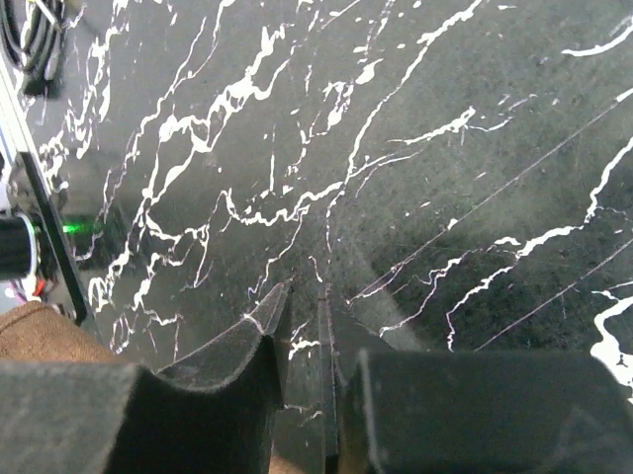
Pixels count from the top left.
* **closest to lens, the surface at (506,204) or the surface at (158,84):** the surface at (506,204)
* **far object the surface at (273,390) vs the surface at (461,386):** the surface at (273,390)
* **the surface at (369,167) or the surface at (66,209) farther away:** the surface at (66,209)
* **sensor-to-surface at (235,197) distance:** 0.230 meters
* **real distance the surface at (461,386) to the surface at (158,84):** 0.284 meters
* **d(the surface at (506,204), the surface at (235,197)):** 0.139 meters
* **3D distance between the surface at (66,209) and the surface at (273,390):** 0.360 meters
